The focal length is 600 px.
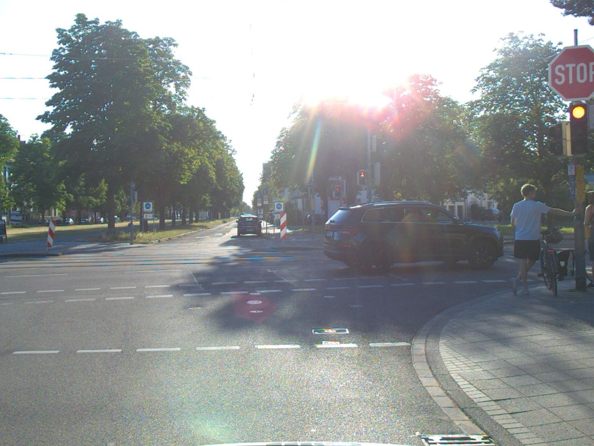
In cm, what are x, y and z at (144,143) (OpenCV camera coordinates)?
(-950, -471, 3699)

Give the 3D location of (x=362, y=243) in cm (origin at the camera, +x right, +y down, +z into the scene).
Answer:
(155, 47, 1430)

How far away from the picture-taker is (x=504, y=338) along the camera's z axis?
7193 mm

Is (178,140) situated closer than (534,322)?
No

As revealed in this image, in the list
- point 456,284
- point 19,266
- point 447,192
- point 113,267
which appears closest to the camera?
point 456,284

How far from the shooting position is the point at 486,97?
3675cm

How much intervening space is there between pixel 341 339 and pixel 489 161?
106 feet

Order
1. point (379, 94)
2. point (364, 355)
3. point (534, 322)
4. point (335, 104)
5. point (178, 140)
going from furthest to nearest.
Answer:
point (178, 140) > point (335, 104) > point (379, 94) > point (534, 322) > point (364, 355)

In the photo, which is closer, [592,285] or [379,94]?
[592,285]

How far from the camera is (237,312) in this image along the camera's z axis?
946 centimetres

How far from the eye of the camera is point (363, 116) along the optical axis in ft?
114

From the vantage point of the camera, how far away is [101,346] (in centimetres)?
716

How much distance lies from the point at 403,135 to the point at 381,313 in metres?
24.3

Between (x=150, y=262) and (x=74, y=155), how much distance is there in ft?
69.6

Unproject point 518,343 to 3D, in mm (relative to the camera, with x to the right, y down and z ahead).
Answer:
(2490, 1292, 6815)

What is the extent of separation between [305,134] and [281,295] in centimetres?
3579

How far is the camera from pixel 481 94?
3710cm

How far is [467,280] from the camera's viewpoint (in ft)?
42.4

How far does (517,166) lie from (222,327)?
2874 centimetres

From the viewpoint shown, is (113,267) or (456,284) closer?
(456,284)

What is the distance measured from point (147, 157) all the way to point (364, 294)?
2785 cm

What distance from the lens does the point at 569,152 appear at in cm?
3448

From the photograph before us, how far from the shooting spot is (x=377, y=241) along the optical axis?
14.4 metres
